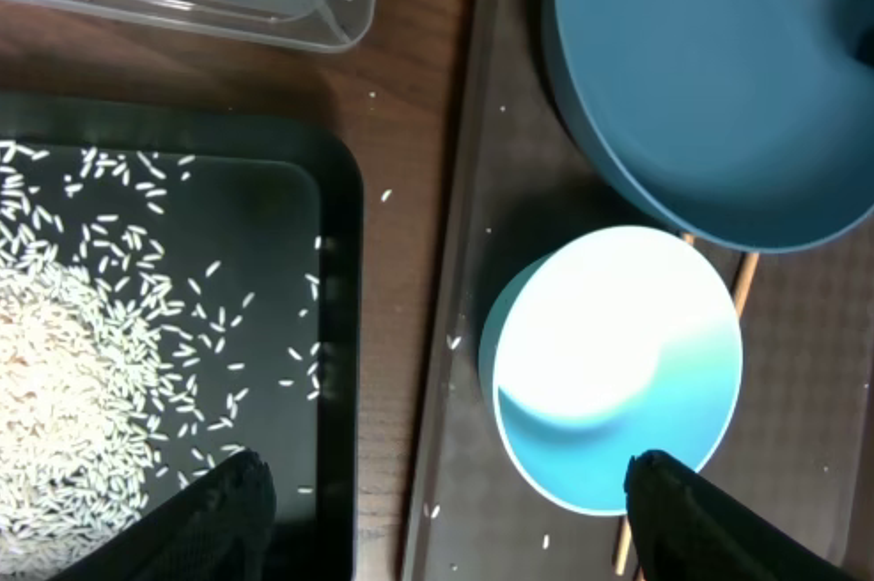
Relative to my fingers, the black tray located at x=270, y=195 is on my left.
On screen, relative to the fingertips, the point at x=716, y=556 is lower.
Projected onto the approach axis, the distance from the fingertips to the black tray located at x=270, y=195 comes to 15.1 cm.
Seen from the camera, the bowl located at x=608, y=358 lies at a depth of 28.1 cm.
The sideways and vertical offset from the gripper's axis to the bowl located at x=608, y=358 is 8.0 cm to the right and 8.6 cm down.
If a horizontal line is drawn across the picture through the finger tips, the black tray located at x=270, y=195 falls above it.
